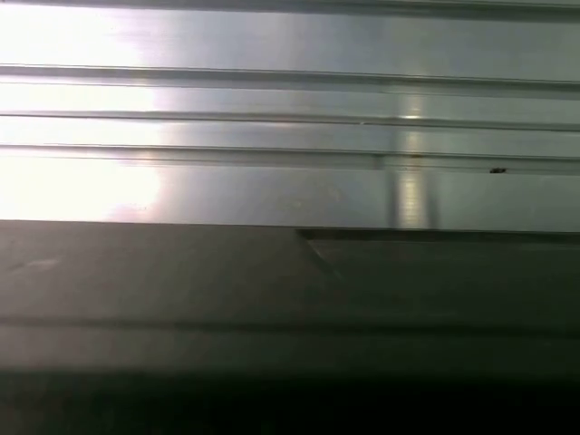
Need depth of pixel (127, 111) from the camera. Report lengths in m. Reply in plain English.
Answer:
Maybe 0.188 m.
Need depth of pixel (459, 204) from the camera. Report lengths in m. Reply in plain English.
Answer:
Maybe 0.223 m.
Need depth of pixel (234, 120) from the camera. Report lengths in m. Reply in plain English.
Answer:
Maybe 0.190 m.
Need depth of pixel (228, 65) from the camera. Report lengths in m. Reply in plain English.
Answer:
Maybe 0.184 m.
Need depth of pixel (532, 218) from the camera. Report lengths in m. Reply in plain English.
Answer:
Maybe 0.234 m.
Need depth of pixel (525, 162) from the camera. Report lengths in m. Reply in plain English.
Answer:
Maybe 0.200 m.
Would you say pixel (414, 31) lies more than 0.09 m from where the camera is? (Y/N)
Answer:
Y
